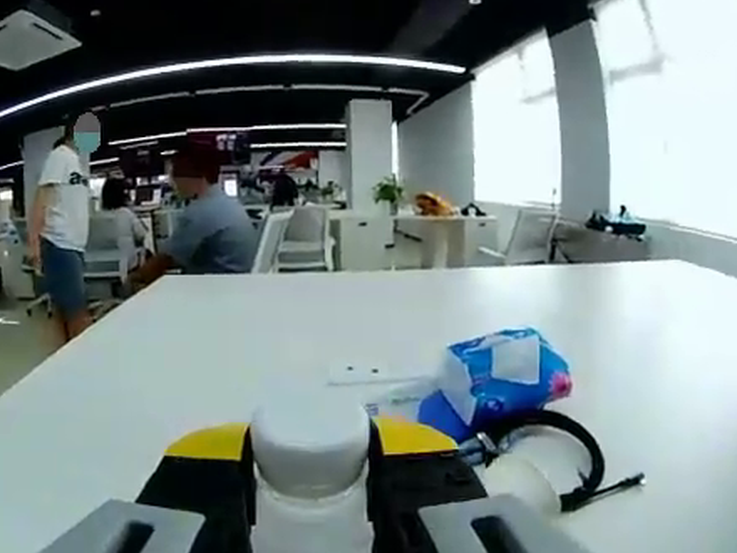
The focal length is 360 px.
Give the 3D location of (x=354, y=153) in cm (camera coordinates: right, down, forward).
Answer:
(-20.5, -202.0, 561.4)

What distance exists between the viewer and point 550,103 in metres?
2.893

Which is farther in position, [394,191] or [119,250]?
[394,191]

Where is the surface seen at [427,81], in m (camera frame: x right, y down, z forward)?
(1.025, -3.027, 4.942)

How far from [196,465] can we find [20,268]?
15.253ft

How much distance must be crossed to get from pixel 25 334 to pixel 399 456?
365.9 centimetres

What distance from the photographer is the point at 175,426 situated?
31.7 centimetres

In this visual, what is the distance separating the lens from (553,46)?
2.534 metres

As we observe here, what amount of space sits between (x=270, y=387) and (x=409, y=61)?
439.5cm

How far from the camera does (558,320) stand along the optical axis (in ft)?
2.095

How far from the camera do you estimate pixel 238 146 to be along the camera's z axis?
301.4cm

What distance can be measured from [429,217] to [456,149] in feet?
7.619

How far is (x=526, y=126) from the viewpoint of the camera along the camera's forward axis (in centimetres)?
334.5

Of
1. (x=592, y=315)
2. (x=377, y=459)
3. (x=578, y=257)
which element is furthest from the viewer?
(x=578, y=257)

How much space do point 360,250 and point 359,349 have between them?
2691 millimetres

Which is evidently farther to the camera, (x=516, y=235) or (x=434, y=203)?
(x=434, y=203)

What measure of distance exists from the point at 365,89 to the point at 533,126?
2953 mm

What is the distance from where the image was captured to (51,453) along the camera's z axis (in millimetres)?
216

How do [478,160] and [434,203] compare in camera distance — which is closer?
[434,203]

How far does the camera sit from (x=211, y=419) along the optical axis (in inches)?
13.35

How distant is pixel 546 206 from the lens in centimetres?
315.7

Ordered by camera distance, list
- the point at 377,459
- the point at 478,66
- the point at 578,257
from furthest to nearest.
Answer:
the point at 478,66
the point at 578,257
the point at 377,459

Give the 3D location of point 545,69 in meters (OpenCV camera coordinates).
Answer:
(1.884, -2.029, 2.838)
